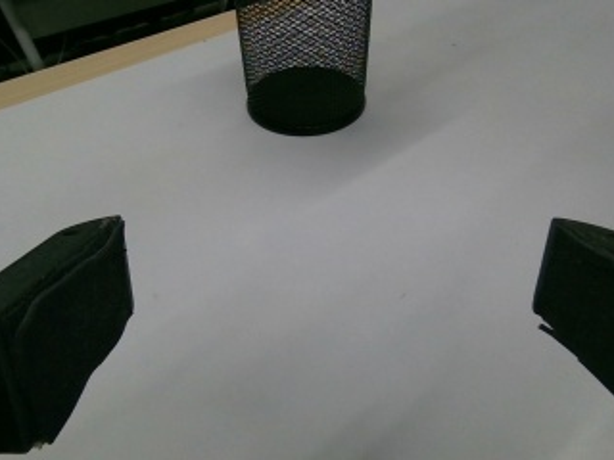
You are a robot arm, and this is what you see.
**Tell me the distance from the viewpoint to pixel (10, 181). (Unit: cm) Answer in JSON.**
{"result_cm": 24.9}

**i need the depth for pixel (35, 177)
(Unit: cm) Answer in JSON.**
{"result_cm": 25.0}

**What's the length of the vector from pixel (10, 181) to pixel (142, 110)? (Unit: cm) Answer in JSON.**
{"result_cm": 9.7}

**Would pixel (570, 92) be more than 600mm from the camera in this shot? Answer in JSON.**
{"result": false}

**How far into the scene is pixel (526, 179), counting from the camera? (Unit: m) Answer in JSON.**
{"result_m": 0.238}

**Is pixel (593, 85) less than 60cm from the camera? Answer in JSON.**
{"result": true}

